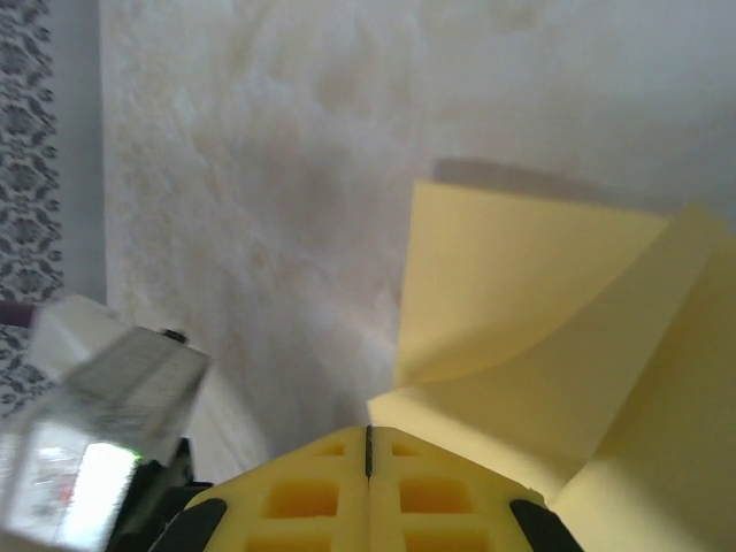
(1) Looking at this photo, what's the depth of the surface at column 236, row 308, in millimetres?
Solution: Roughly 232 millimetres.
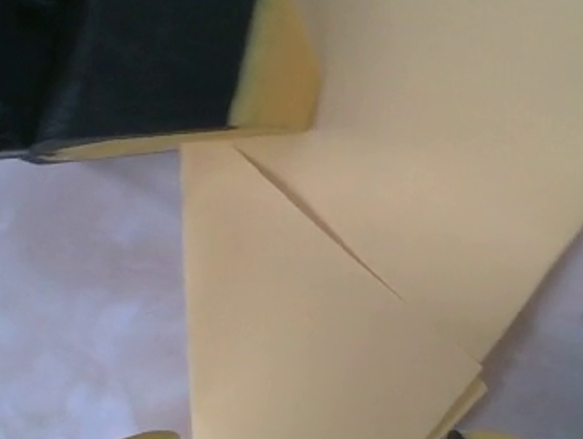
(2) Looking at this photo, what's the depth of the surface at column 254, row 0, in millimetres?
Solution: Roughly 141 millimetres.
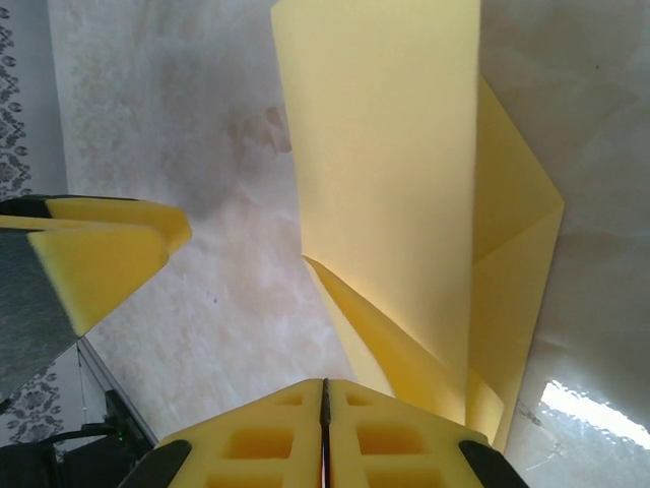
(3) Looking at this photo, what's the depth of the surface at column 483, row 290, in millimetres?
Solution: Roughly 112 millimetres.
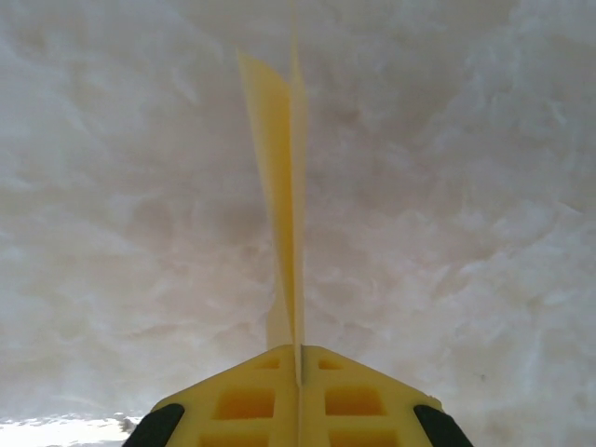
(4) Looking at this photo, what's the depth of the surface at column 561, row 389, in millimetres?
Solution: Roughly 241 millimetres.
